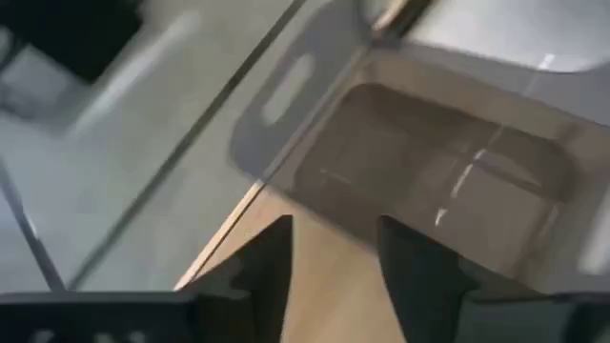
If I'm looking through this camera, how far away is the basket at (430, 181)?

0.257 m

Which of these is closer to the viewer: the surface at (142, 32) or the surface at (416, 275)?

the surface at (416, 275)

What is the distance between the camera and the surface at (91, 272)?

1.448 m

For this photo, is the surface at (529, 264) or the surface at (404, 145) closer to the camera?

the surface at (529, 264)

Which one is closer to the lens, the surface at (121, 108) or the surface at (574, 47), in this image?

the surface at (574, 47)

